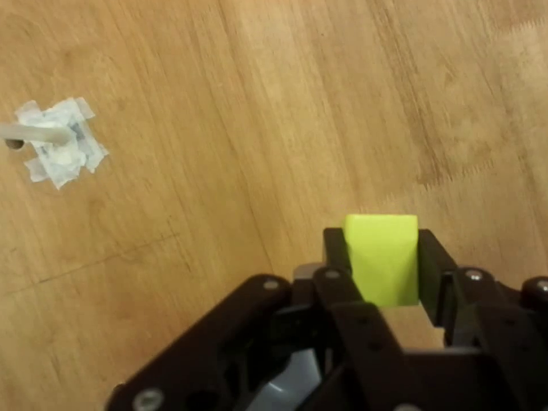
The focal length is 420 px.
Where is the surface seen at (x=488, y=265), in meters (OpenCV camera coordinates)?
(0.151, 0.042, 0.285)

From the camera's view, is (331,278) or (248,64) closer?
(331,278)

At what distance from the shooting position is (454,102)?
10.79 inches

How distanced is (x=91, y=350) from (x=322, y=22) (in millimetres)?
244

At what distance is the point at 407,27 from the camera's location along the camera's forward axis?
0.267 meters

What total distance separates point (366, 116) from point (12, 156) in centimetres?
20.9

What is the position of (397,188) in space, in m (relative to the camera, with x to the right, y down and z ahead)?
(0.082, -0.012, 0.273)

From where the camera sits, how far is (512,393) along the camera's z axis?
72 millimetres

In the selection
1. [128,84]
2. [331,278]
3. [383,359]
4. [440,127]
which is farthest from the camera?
[440,127]

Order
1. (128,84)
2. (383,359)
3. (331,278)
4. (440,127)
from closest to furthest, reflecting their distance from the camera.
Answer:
(383,359) → (331,278) → (128,84) → (440,127)

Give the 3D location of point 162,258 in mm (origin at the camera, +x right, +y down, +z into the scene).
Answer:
(-67, 32, 259)

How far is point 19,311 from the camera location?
0.251 meters

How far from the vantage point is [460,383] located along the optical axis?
84 mm

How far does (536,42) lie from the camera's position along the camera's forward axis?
0.912ft

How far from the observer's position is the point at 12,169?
0.246 m

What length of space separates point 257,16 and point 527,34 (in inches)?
7.25

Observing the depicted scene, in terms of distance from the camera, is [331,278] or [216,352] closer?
[216,352]

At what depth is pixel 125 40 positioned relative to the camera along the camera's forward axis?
248mm

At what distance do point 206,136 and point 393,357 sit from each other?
200 millimetres

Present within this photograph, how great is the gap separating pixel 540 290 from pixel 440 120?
0.602ft

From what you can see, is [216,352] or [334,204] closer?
[216,352]

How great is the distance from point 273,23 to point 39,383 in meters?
0.256

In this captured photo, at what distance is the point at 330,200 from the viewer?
0.269m
